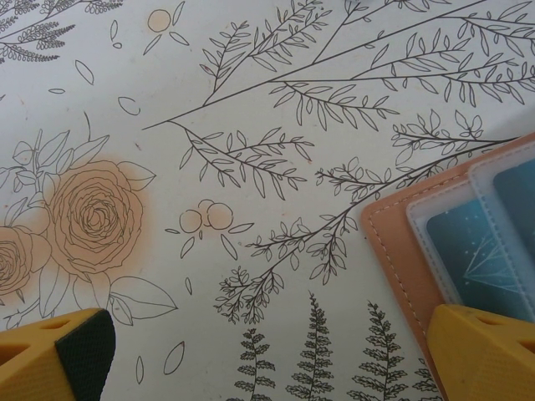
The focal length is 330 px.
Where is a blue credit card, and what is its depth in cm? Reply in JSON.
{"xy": [460, 231], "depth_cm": 9.5}
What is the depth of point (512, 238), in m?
0.090
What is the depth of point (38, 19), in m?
0.133
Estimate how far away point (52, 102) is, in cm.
12.8
